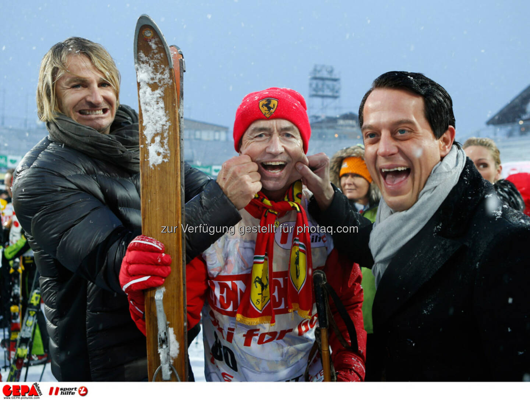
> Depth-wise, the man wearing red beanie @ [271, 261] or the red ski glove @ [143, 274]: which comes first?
the red ski glove
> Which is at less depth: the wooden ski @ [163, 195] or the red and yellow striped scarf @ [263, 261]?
the wooden ski
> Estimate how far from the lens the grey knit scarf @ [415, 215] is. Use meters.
1.3 meters
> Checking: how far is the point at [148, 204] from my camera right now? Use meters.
1.2 meters
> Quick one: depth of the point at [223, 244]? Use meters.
1.5 meters
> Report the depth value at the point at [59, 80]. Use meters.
1.4 meters
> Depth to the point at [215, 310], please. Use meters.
1.5 meters
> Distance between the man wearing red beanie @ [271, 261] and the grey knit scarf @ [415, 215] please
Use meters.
0.4 meters
